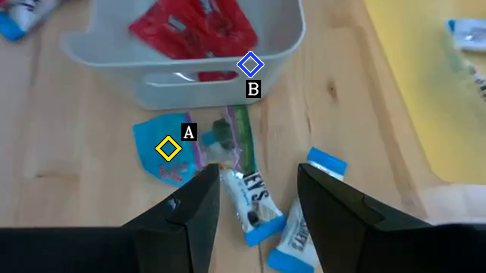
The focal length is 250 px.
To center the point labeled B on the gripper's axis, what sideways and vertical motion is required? 0.5 centimeters left / 4.4 centimeters up
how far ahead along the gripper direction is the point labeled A approximately 7.8 centimeters
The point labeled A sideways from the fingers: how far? 6.7 centimeters left
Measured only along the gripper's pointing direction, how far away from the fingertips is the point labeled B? approximately 5.1 centimeters
